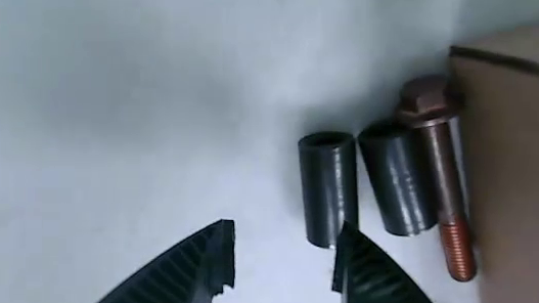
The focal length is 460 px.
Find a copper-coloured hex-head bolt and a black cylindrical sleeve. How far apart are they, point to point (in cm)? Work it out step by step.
Copper-coloured hex-head bolt: pixel (436, 172), depth ≈ 14.4 cm
Black cylindrical sleeve: pixel (397, 176), depth ≈ 14.3 cm
Gap in the image plane ≈ 1.3 cm
Depth gap = 14.4 - 14.3 = 0.1 cm
Total distance = sqrt(gap in the image plane^2 + depth gap^2) = sqrt(1.3^2 + 0.1^2) = 1.3 cm
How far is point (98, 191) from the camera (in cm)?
15.5
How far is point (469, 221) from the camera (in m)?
0.166
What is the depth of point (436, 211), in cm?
15.0
